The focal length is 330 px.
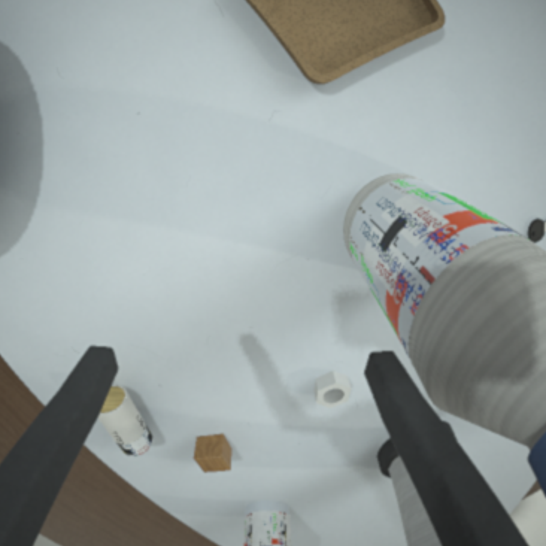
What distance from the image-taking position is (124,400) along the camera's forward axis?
0.737 ft

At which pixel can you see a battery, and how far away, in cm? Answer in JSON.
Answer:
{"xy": [126, 422], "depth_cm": 22.4}

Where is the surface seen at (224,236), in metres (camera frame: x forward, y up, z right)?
(0.189, 0.021, -0.028)

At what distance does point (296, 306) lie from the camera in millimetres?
214

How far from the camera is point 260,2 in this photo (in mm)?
123

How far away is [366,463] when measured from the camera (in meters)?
0.31

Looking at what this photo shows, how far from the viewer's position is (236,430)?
0.892ft

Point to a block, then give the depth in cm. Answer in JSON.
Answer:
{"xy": [212, 452], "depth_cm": 25.4}

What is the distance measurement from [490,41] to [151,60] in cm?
19.9

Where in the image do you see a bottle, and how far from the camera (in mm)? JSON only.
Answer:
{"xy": [485, 324], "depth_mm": 75}

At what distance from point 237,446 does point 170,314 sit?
16.1cm

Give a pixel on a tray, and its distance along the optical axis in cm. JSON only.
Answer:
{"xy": [342, 0], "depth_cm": 12.9}

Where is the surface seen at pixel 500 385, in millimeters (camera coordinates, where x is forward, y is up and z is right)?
(70, -28, 61)

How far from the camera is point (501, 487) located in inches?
16.85

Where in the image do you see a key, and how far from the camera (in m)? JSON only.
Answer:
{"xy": [542, 227], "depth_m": 0.191}

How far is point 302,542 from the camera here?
447mm

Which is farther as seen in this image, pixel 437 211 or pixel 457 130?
pixel 457 130

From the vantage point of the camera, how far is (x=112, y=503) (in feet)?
6.24

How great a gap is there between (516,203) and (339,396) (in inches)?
7.78

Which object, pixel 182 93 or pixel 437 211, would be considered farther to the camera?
pixel 182 93

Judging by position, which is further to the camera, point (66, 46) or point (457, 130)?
point (457, 130)

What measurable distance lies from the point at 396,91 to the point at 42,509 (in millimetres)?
220
